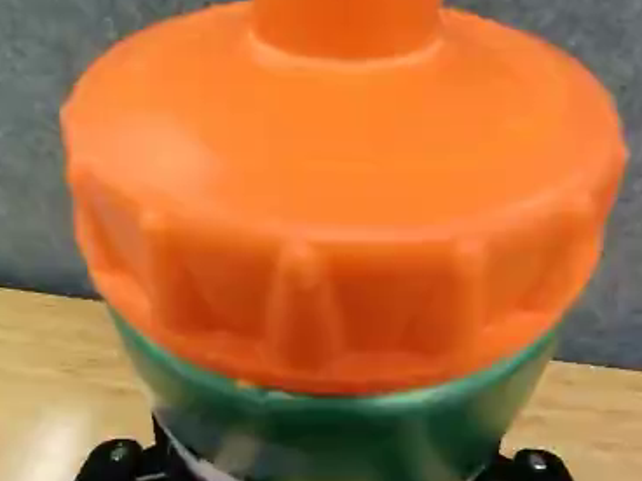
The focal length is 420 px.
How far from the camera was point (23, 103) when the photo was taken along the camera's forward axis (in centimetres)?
25.5

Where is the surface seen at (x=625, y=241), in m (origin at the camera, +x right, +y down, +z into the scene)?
(0.188, 0.001, 0.253)

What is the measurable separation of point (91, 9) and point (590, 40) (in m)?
0.235

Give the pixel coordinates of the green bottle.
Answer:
[363, 445]

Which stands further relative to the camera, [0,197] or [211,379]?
[0,197]

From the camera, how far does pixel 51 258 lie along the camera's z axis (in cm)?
34.8

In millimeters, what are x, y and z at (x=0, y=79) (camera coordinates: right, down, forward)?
(-184, -92, 245)

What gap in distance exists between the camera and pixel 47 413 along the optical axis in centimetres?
27.2

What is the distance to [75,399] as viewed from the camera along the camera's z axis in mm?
279

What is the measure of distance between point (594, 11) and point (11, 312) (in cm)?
43.0

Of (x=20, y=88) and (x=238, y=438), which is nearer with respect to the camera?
(x=238, y=438)

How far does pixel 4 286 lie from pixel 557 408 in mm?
473

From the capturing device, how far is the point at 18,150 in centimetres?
27.9

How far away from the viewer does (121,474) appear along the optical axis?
110mm

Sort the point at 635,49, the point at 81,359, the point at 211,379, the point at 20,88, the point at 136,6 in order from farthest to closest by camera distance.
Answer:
the point at 81,359, the point at 20,88, the point at 136,6, the point at 635,49, the point at 211,379

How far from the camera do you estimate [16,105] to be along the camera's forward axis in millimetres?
256

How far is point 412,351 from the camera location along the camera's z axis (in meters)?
0.049

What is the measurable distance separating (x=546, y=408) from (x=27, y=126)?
0.384 metres
